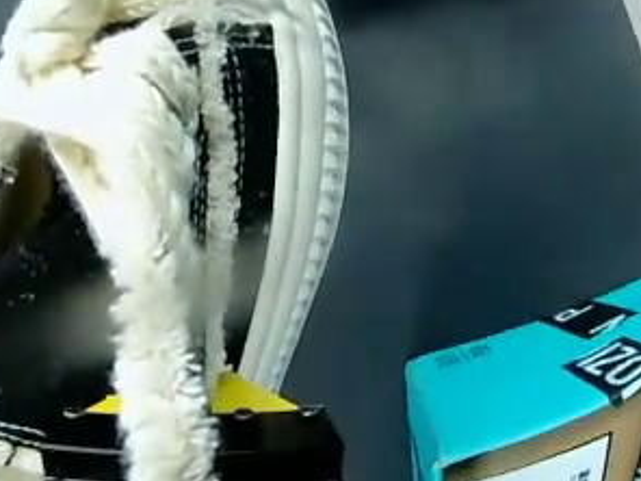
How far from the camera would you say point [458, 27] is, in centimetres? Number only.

34.8

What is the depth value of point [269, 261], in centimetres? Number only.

11.1

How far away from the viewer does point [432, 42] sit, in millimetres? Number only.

350

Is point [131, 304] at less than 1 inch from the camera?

no

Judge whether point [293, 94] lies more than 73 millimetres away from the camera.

yes

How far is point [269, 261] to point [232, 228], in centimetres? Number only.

1.3

